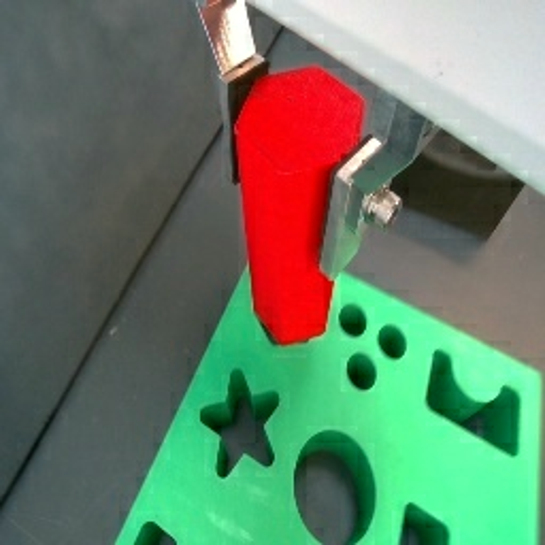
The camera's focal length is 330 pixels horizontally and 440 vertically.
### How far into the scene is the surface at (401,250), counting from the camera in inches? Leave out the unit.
13.8

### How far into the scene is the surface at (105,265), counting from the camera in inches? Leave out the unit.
12.5

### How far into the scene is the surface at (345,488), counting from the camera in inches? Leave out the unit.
9.9

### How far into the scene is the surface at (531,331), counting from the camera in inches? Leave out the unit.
12.2

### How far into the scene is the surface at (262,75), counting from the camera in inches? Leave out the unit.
5.3

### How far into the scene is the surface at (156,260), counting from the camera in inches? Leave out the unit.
13.7

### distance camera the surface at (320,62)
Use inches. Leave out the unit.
19.3

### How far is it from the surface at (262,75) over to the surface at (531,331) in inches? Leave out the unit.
12.7

